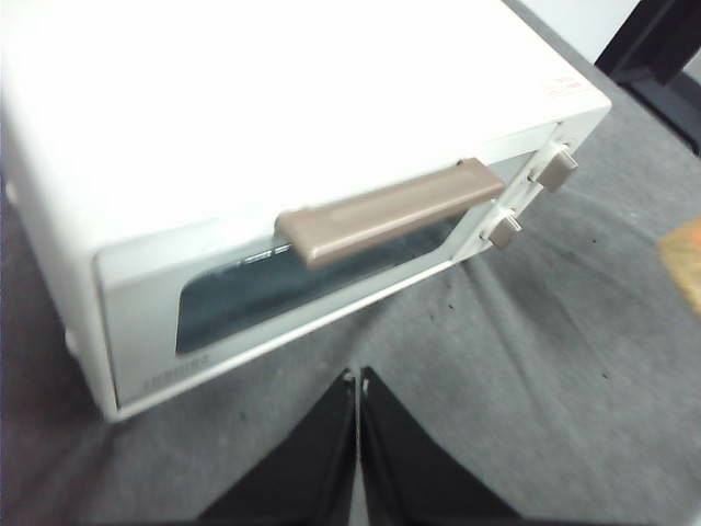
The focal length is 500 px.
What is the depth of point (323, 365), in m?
0.40
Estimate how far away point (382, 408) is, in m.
0.10
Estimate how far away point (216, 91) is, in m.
0.23
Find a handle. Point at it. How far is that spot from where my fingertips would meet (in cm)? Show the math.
Where the fingertips would meet: at (358, 364), depth ≈ 13.3 cm
Handle: at (390, 212), depth ≈ 24.2 cm
Ahead = object depth - fingertip depth = 24.2 - 13.3 = 10.9 cm
Right of the fingertips ≈ 1.6 cm
Down from the fingertips ≈ -5.2 cm
Distance = sqrt(ahead^2 + right^2 + down^2) = sqrt(10.9^2 + 1.6^2 + (-5.2)^2) = 12.2 cm
